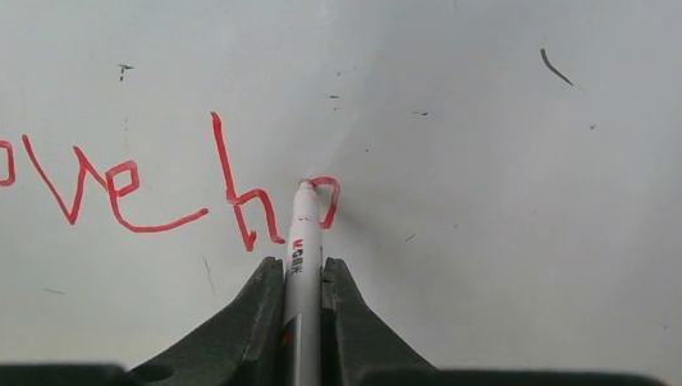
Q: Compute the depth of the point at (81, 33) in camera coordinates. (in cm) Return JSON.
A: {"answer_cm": 17.5}
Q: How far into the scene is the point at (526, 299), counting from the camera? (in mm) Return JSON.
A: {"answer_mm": 192}
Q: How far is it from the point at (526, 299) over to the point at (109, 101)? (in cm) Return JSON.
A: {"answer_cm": 16.0}
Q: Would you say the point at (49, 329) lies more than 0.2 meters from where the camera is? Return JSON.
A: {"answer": true}
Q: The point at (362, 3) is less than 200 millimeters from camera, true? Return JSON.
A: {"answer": true}
